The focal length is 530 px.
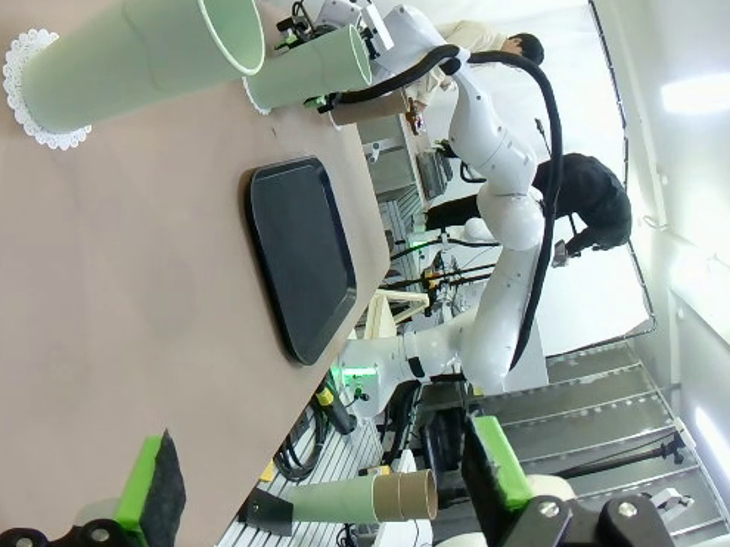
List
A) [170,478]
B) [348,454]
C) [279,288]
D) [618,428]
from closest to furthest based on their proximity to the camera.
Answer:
[170,478] < [279,288] < [348,454] < [618,428]

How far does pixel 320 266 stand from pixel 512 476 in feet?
2.589

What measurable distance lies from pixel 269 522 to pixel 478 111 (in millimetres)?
733

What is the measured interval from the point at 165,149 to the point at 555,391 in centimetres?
386.3

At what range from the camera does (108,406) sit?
0.338 metres

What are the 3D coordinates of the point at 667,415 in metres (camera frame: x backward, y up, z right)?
(-3.463, -1.057, 2.260)

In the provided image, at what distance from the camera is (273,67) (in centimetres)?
72.3

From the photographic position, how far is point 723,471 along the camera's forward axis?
2864mm

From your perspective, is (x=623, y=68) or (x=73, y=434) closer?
(x=73, y=434)

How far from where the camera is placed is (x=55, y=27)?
1.118 ft

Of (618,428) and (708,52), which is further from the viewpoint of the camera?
(618,428)

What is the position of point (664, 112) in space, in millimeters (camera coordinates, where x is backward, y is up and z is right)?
(-3528, 1195, 2307)

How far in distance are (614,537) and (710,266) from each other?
3.905 m

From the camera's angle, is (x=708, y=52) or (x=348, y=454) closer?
(x=348, y=454)

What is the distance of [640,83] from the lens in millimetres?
3813

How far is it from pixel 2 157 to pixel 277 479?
0.715m

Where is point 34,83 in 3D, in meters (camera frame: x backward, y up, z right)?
(-0.290, 0.125, -0.217)

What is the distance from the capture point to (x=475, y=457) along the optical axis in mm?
129

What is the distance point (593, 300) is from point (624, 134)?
1734mm

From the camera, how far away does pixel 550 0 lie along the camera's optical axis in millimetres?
3616

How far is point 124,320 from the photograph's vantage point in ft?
1.242

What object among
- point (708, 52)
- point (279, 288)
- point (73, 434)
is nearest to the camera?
point (73, 434)

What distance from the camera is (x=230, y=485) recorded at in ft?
1.540
